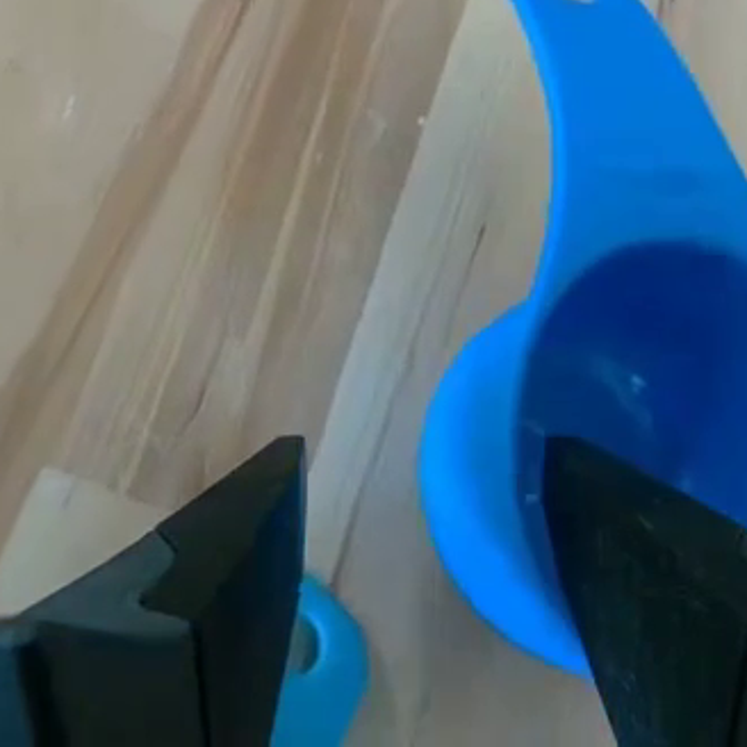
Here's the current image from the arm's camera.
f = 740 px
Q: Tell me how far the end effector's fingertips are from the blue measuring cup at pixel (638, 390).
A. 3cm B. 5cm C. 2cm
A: B
